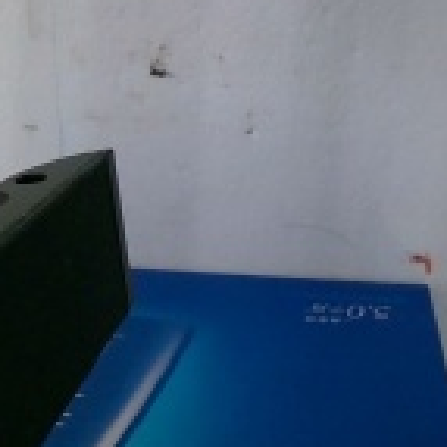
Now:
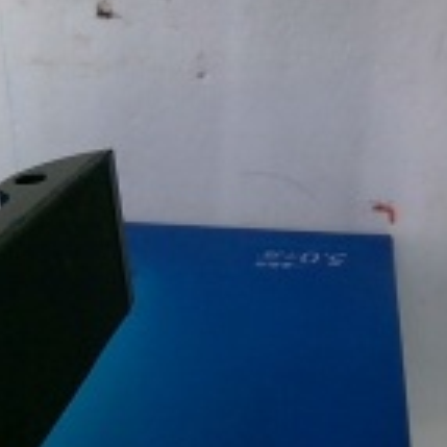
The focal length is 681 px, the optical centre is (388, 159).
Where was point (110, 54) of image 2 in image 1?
[163, 111]
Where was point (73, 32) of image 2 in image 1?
[127, 90]
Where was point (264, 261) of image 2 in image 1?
[311, 314]
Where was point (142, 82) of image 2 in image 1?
[192, 138]
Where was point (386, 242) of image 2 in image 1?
[424, 292]
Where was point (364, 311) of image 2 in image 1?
[414, 369]
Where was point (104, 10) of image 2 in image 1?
[158, 70]
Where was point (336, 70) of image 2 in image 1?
[380, 128]
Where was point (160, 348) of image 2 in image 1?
[230, 412]
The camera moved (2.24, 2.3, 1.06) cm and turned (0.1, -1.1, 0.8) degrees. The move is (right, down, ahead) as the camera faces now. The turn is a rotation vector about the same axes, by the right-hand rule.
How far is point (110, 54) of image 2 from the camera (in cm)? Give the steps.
Match in image 1: (163, 111)
Lens distortion: small
Corrected for the turn = (163, 111) rotated by (-0.1, 1.1, -0.8) degrees = (177, 116)
Shift in x = 177 - 110 = 67 px
Pixels from centre = 177 - 388 = -211 px
Depth = (focal length * move right - pixels from centre * move ahead) / shift = (681 * 2.24 - (-211) * 1.06) / 67 = (1525.44 - (-223.66)) / 67 = 1749.1 / 67 = 26.1 cm
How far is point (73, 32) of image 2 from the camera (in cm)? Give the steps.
Match in image 1: (127, 90)
Lens distortion: small
Corrected for the turn = (127, 90) rotated by (-0.1, 1.1, -0.8) degrees = (141, 95)
Shift in x = 141 - 73 = 68 px
Pixels from centre = 141 - 388 = -247 px
Depth = (focal length * move right - pixels from centre * move ahead) / shift = (681 * 2.24 - (-247) * 1.06) / 68 = (1525.44 - (-261.82)) / 68 = 1787.26 / 68 = 26.3 cm
